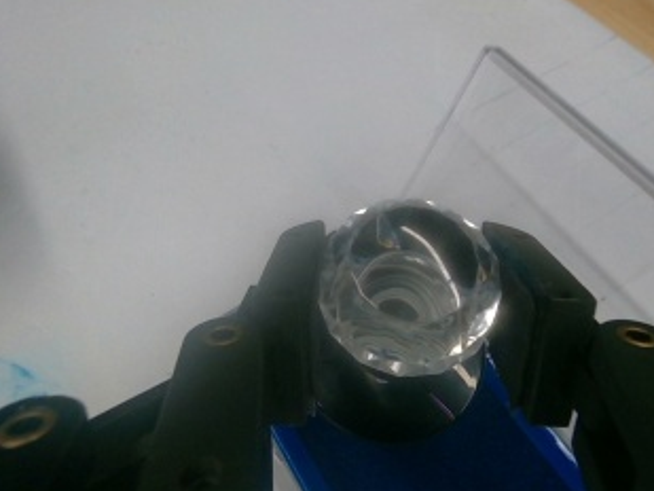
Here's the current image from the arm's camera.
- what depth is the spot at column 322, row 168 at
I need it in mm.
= 236
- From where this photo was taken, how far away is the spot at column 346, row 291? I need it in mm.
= 88
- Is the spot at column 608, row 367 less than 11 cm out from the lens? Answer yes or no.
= yes
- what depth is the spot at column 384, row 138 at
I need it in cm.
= 24.6
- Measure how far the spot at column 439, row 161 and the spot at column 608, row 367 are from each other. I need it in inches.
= 7.3
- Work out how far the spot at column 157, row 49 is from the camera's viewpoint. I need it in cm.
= 28.5
